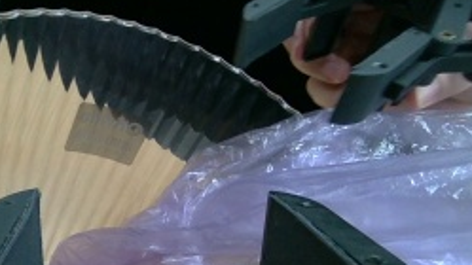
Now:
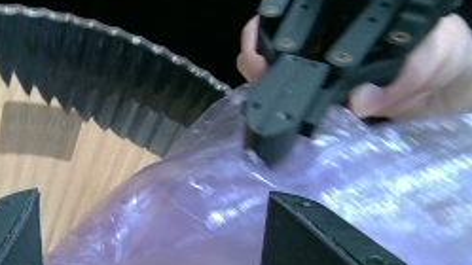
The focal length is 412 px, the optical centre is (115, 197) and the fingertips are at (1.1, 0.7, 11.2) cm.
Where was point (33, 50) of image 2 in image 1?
[95, 57]
